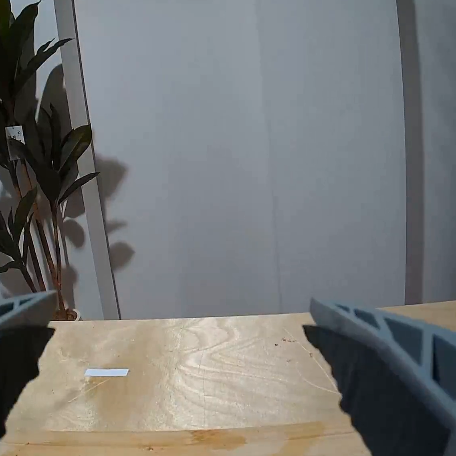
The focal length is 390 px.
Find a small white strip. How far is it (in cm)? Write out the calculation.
Location: (107, 373)
Edges: (85, 372), (128, 372)
Size in pixels = 128 - 85 = 43 px
Real size ≈ 4.4 cm
Distance = focal length × real size / size in pixels = 390 × 4.4 / 43 = 39.9 cm
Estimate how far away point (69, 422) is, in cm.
31.1
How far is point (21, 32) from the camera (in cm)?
132.4
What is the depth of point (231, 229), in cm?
176.3
